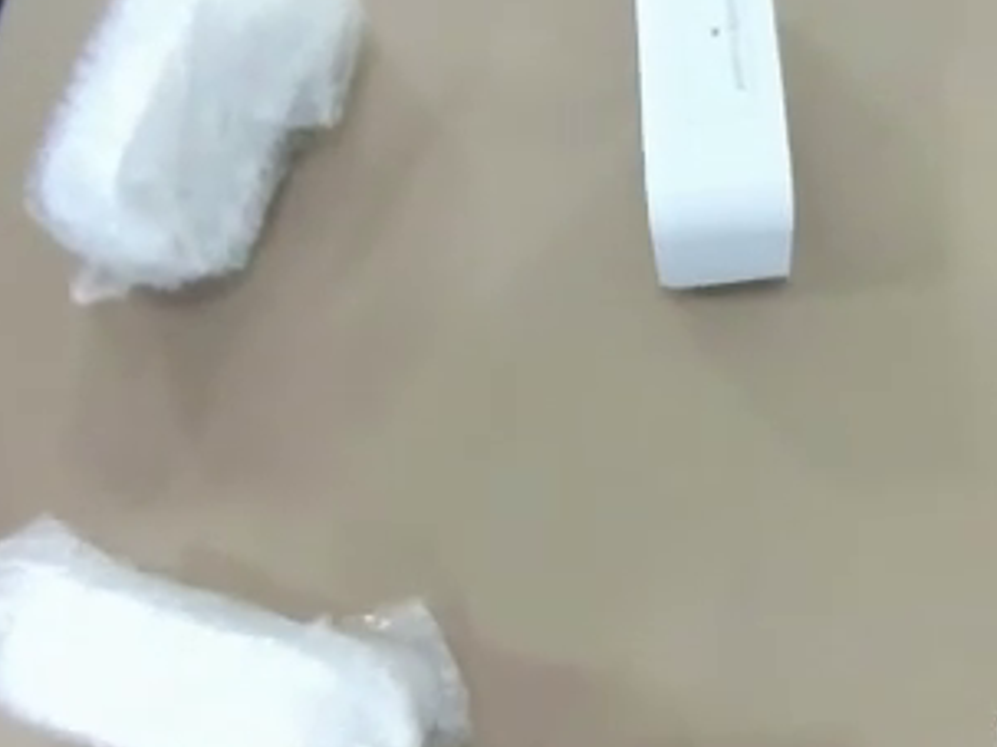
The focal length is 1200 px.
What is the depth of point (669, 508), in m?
0.422
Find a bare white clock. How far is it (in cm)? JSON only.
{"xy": [712, 87], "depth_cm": 38.4}
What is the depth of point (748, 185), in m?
0.378
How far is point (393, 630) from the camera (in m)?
0.406
